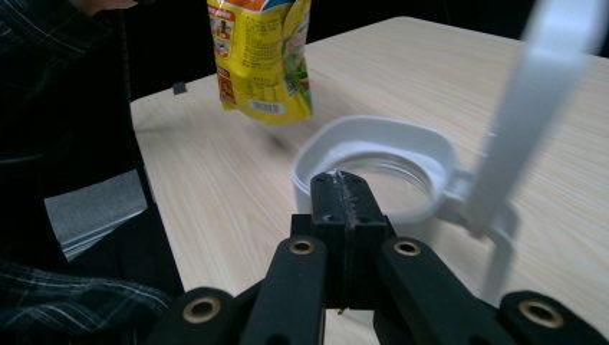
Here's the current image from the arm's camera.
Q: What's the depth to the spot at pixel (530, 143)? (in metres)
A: 0.080m.
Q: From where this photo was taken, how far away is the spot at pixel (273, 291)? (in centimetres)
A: 5.8cm.
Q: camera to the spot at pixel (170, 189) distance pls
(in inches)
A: 12.9in.
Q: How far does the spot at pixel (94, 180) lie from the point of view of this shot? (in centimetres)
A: 123.8cm.
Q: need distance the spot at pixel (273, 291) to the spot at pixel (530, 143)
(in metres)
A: 0.074m.
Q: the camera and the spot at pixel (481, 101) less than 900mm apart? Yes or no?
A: Yes.
